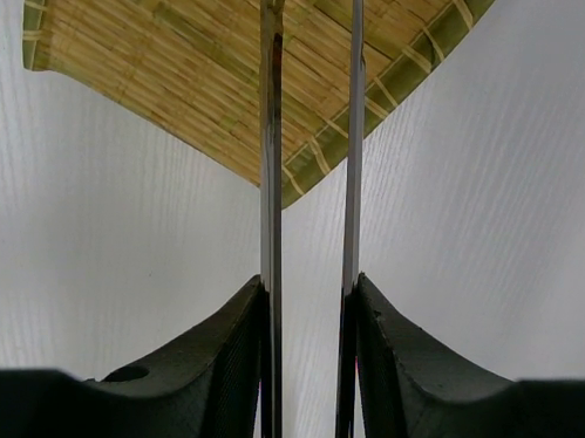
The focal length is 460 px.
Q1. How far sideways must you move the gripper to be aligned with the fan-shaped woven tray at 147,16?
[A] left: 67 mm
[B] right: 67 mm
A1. A

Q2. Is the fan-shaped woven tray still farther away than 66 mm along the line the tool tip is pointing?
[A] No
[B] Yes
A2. B

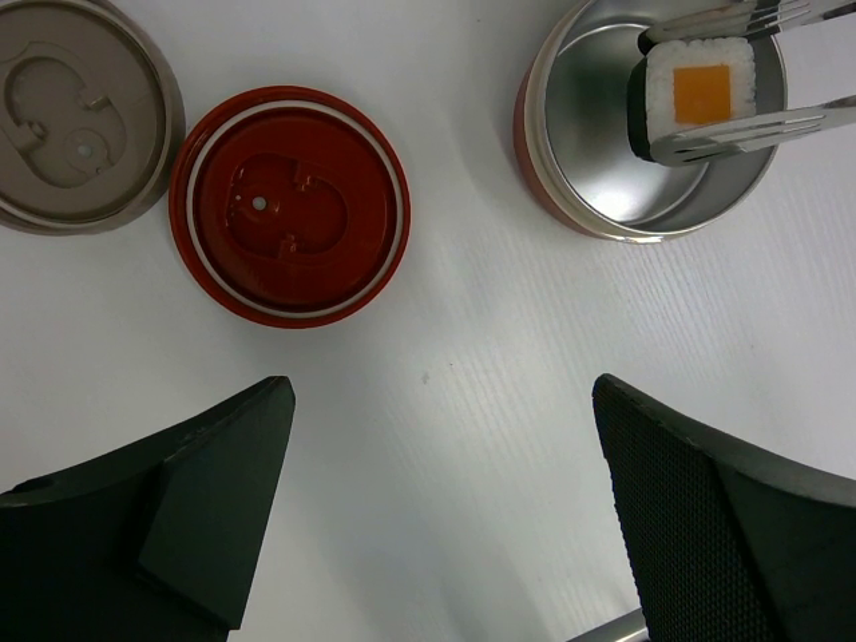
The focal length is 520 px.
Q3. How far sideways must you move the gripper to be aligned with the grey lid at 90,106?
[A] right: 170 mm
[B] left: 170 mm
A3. B

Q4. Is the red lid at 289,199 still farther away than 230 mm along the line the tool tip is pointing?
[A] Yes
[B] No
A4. B

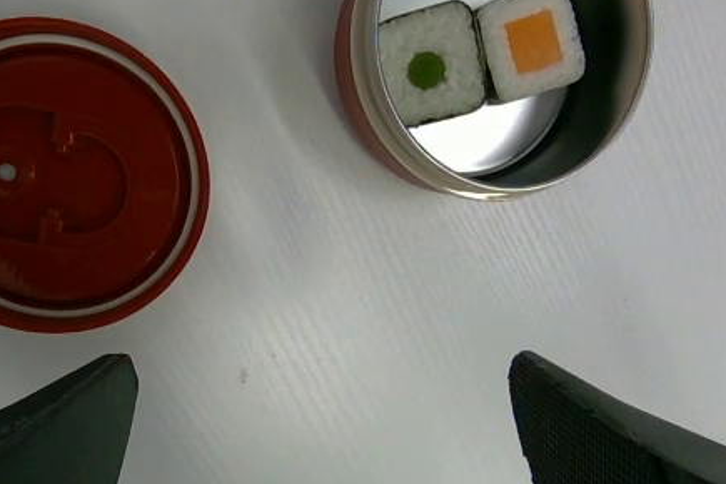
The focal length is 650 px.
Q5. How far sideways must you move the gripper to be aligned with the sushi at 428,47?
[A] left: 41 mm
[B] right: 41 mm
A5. B

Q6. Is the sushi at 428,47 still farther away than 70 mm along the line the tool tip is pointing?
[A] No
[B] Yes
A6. B

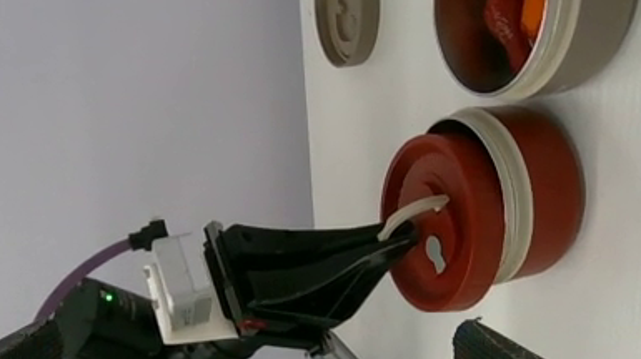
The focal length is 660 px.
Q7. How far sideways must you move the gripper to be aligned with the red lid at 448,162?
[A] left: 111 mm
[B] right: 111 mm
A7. B

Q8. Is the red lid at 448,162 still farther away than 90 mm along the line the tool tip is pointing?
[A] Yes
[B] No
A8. A

